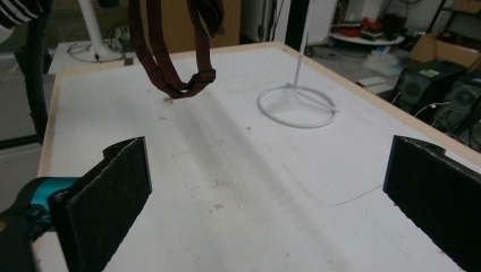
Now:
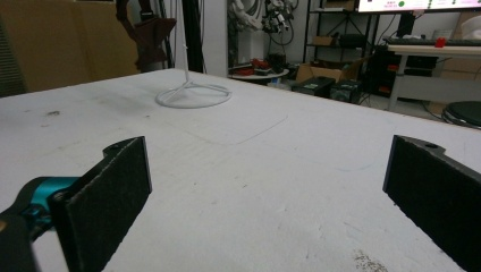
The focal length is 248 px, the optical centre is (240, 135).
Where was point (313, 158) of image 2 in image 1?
[421, 262]
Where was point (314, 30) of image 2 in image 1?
out of view
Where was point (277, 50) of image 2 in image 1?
[398, 9]
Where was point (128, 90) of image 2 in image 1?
[232, 77]
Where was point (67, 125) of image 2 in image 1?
[178, 121]
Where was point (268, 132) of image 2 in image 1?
[372, 194]
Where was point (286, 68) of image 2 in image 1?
[402, 35]
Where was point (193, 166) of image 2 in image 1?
[288, 226]
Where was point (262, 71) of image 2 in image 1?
[370, 35]
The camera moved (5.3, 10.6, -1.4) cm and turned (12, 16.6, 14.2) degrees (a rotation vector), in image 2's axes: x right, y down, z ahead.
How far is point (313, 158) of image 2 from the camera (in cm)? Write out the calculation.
Same point in image 1: (421, 262)
Lens distortion: small
Without the rotation = (421, 262) rotated by (-12, -16.6, -14.2) degrees = (369, 267)
Shift in y = 267 - 158 = 109 px
Pixels from centre = 267 - 135 = 132 px
Depth = (focal length × move down - pixels from centre × move ahead) / shift = (248 × 10.6 - 132 × (-1.4)) / 109 = (2628.8 - (-184.8)) / 109 = 2813.6 / 109 = 25.8 cm
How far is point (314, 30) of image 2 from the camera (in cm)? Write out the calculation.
Same point in image 1: out of view, so can't triangulate
Estimated depth ≈ 309.2 cm
